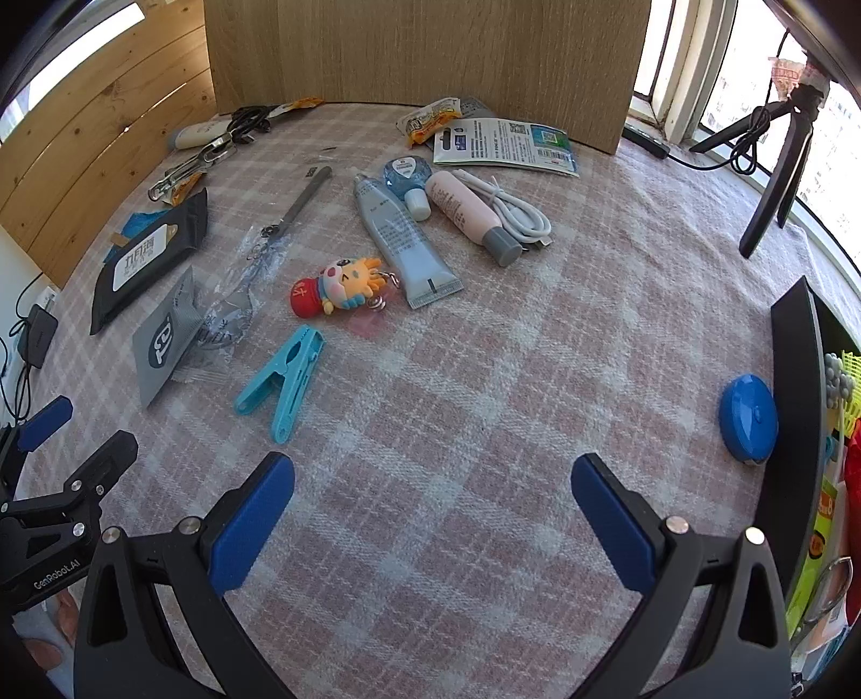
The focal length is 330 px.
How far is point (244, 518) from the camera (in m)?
0.069
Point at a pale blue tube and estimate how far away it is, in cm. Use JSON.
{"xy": [401, 242], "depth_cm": 16.7}
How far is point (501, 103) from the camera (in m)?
0.221
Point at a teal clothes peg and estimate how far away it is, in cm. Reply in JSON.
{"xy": [283, 385], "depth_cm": 14.4}
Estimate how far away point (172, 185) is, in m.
0.226
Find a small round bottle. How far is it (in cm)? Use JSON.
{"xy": [407, 178], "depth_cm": 18.0}
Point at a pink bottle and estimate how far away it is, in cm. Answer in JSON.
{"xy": [468, 213], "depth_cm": 16.2}
